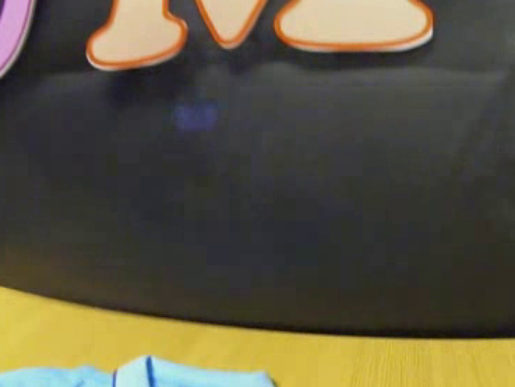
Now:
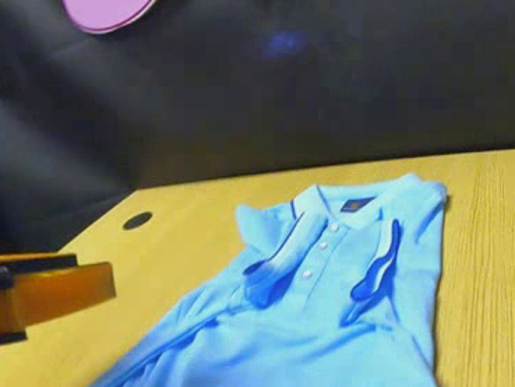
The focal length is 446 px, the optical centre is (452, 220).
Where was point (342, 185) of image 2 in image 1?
[181, 362]
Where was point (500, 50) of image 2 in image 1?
[399, 215]
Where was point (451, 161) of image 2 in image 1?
[325, 346]
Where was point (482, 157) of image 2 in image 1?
[364, 345]
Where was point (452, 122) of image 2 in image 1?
[325, 296]
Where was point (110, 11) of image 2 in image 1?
out of view
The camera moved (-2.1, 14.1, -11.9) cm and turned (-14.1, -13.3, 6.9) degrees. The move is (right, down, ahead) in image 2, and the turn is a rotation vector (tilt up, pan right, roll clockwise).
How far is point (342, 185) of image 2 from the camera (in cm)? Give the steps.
Same point in image 1: (181, 362)
Lens distortion: too large to triangulate
Depth ~ 59.1 cm
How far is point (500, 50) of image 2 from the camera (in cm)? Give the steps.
Same point in image 1: (399, 215)
Lens distortion: too large to triangulate
Depth ~ 54.7 cm
